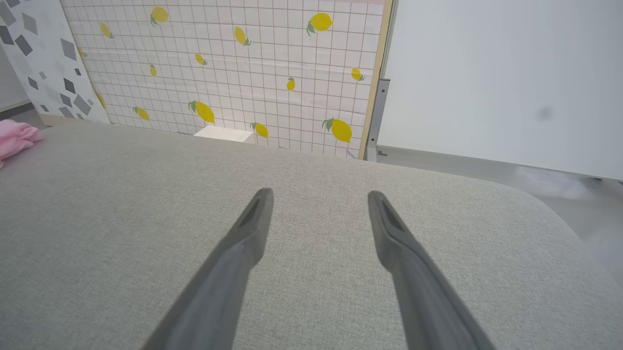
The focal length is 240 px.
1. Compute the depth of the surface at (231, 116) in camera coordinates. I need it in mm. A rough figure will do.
1012 millimeters
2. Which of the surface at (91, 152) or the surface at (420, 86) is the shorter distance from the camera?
The surface at (91, 152)
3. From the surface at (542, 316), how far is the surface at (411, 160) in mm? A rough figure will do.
929 millimeters
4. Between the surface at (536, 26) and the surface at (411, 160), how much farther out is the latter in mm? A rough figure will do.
361 millimeters
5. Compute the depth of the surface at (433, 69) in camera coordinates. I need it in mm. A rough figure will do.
874 millimeters
